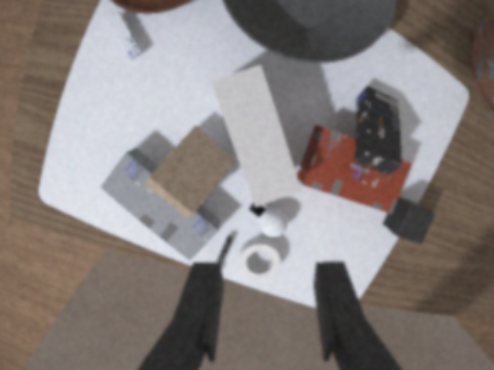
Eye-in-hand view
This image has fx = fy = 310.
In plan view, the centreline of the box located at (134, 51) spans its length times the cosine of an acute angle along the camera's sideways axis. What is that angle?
61 deg
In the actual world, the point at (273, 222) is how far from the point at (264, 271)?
7 cm
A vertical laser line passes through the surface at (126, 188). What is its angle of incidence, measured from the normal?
0 deg
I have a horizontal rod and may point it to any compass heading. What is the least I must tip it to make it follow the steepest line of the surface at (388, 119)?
40 deg
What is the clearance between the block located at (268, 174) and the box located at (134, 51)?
9 cm
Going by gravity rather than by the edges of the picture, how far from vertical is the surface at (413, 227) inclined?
89 deg
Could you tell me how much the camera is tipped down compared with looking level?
75 deg
